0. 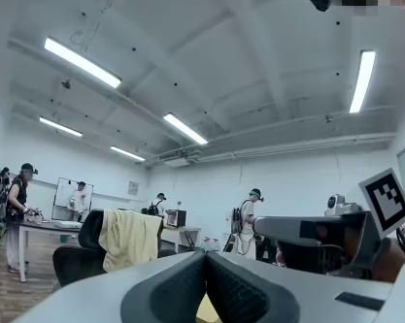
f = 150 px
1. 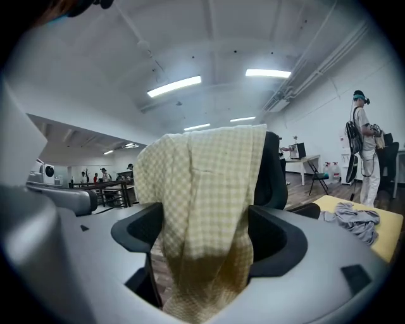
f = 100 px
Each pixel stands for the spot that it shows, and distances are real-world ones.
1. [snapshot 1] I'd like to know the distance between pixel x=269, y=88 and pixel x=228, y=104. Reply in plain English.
Between pixel x=269, y=88 and pixel x=228, y=104, the distance is 1.81 meters.
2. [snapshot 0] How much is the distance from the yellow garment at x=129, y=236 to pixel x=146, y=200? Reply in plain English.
The actual distance between the yellow garment at x=129, y=236 and pixel x=146, y=200 is close to 6.34 meters.
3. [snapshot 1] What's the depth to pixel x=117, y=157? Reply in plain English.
Pixel x=117, y=157 sits 4.87 meters from the camera.
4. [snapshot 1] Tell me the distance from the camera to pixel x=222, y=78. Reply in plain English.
Relative to the camera, pixel x=222, y=78 sits at a depth of 2.48 meters.
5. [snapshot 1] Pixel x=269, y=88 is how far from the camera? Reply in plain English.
In camera coordinates, pixel x=269, y=88 has a depth of 2.64 meters.
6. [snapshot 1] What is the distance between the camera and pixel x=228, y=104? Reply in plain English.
Pixel x=228, y=104 appears at a camera distance of 3.86 meters.
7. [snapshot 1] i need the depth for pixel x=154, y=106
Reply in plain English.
The estimated depth of pixel x=154, y=106 from the camera is 3.24 meters.
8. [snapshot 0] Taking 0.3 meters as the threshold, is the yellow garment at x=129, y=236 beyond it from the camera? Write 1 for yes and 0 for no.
1
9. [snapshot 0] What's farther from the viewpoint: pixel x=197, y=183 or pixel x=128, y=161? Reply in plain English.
Between pixel x=128, y=161 and pixel x=197, y=183, the one that lies farther from the camera is pixel x=128, y=161.
